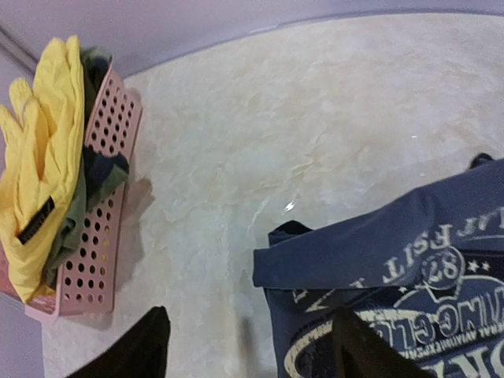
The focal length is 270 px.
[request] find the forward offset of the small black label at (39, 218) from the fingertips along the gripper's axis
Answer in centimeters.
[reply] About 5.7 cm.
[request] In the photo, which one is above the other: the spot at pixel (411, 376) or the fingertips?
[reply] The fingertips appear above the spot at pixel (411, 376) in the photo.
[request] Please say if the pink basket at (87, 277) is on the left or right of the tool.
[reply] Easy: left.
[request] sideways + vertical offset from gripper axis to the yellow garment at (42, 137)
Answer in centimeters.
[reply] Move 19.2 cm left and 4.5 cm up.
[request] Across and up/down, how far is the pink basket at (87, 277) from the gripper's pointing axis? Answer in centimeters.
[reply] You'd move 16.0 cm left and 8.7 cm down.
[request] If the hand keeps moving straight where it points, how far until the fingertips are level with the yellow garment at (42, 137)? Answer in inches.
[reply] The yellow garment at (42, 137) is 5.2 in ahead.
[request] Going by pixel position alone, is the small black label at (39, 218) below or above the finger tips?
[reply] In the picture, the small black label at (39, 218) is above the finger tips.
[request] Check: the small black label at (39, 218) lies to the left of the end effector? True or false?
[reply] true
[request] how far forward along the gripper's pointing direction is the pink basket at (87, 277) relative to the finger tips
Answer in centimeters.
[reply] About 9.7 cm, forward only.
